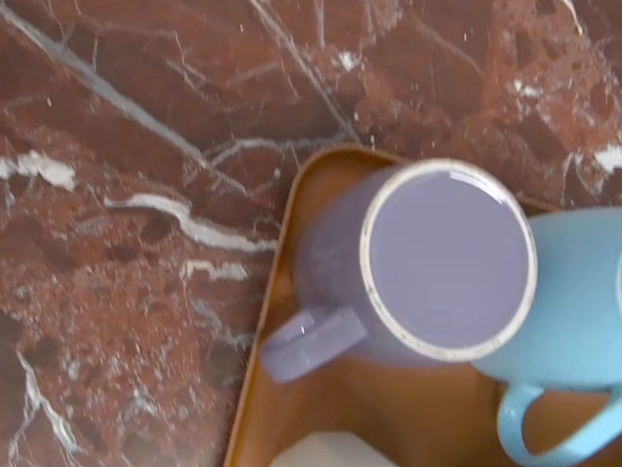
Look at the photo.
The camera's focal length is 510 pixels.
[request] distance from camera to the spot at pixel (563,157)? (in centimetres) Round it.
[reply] about 34 cm
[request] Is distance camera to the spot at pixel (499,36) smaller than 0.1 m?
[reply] no
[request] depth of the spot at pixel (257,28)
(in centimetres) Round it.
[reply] about 30 cm
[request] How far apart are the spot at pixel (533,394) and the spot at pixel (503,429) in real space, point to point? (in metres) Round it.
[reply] about 0.02 m
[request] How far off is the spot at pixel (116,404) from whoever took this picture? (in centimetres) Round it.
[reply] about 25 cm
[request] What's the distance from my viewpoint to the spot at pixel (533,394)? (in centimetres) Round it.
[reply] about 28 cm
